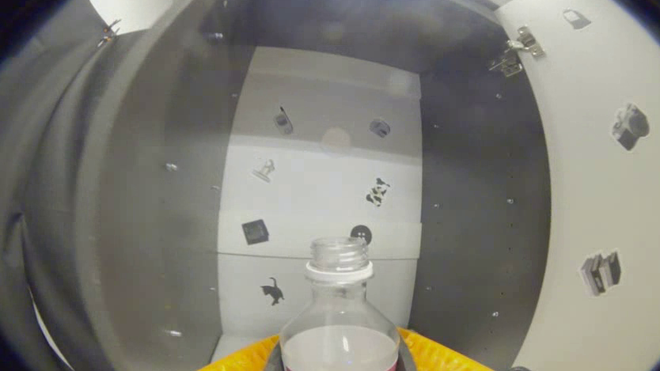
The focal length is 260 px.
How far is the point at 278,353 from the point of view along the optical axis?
0.100m

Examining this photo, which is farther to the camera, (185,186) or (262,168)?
(262,168)

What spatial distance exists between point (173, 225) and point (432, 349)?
21.9 centimetres

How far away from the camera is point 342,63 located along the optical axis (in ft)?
1.526

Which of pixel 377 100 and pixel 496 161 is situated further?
pixel 377 100

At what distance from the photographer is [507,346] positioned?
181mm

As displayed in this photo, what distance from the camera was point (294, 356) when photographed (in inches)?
3.50

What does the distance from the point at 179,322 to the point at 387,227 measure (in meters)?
0.354

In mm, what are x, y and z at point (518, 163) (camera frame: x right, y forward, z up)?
(219, 237, 36)

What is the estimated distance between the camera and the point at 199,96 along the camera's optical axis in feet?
0.703

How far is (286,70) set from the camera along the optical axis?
436 mm

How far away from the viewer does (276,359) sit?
0.308ft

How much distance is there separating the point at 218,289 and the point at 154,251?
0.247 metres

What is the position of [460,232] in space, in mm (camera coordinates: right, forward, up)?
(192, 332, -76)

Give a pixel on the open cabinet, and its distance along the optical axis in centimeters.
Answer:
(168, 179), 17.6 centimeters

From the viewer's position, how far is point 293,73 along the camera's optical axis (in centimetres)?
43.9

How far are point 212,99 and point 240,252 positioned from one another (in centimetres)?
25.6
